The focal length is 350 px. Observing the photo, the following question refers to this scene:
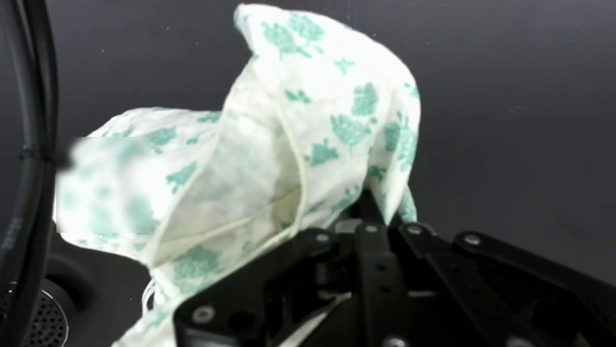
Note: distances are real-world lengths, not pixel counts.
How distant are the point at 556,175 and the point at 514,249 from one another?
29.4 cm

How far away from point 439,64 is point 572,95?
0.13 meters

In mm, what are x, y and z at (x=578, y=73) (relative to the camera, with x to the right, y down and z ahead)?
(249, -94, 328)

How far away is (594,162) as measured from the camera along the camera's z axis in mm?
347

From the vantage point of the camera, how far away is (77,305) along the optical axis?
392 mm

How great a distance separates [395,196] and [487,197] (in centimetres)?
23.8

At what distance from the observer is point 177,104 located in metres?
0.34

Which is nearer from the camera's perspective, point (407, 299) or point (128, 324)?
point (407, 299)

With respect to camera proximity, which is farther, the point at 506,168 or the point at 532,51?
the point at 506,168

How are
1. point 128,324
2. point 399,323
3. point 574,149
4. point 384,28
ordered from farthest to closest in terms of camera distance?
1. point 128,324
2. point 574,149
3. point 384,28
4. point 399,323

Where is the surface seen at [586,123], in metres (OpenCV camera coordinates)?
(0.264, -0.050, 0.338)

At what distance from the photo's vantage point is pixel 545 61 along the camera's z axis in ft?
1.07

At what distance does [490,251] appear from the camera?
11.4 centimetres

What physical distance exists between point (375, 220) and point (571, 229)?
0.33m

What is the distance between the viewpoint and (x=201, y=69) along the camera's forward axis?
1.087ft

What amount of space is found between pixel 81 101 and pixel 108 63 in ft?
0.15

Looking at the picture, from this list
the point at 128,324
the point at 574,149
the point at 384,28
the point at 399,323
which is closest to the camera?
the point at 399,323

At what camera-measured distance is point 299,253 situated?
0.365 feet

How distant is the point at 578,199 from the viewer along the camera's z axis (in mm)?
355

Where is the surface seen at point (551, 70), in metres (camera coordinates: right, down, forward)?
(0.224, -0.097, 0.328)

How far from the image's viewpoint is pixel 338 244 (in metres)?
0.12

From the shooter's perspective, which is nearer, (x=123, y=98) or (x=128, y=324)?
(x=123, y=98)

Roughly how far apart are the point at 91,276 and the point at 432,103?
39.9 centimetres
